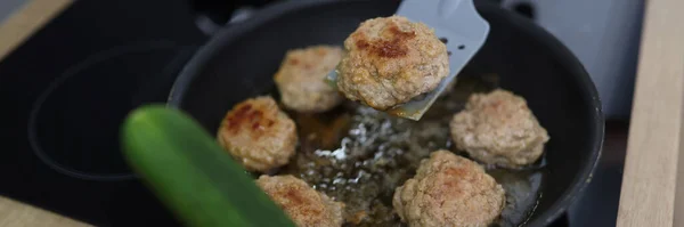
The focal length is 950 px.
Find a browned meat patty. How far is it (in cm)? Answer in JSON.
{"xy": [391, 62], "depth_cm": 53.0}
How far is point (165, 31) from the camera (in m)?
0.70
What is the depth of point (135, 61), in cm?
68.5
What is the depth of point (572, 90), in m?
0.57
